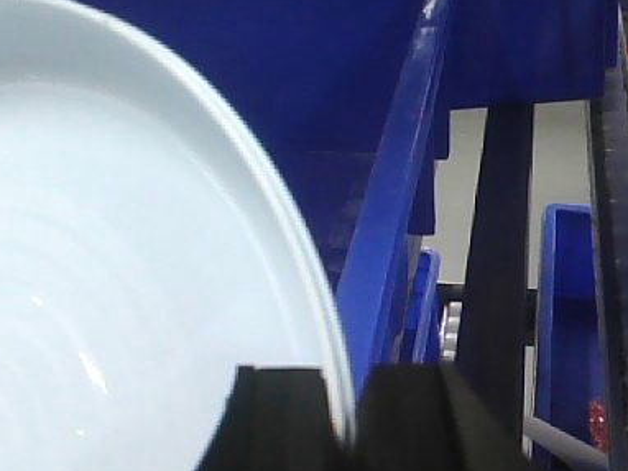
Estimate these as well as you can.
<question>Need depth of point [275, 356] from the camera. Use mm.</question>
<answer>~147 mm</answer>
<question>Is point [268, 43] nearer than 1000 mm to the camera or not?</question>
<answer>yep</answer>
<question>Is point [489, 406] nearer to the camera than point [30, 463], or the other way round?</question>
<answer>point [30, 463]</answer>
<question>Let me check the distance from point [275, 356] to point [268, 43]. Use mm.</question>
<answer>~541 mm</answer>
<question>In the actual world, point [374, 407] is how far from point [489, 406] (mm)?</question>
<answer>~355 mm</answer>
